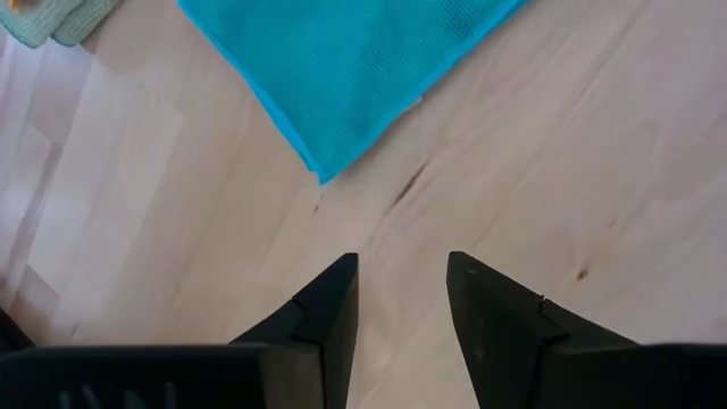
How far apart are the flat teal microfiber towel at [342, 61] and point [518, 323] in real space, point to point? Answer in a sentence. The 3D distance between the flat teal microfiber towel at [342, 61] and point [518, 323] comes to 6.0 inches.
Is point [91, 218] located more distant from the camera compared to point [496, 73]? Yes.
How far from the camera would you say the flat teal microfiber towel at [342, 61] is? Answer in a sentence. Looking through the camera, the flat teal microfiber towel at [342, 61] is about 7.1 inches away.
What's the depth of point [153, 244] in this frame? Answer in a sentence. From the lens, point [153, 244] is about 9.9 inches away.
Estimate the distance between the camera and point [365, 198]. Answer in a sentence. The distance from the camera to point [365, 198] comes out to 7.6 inches.
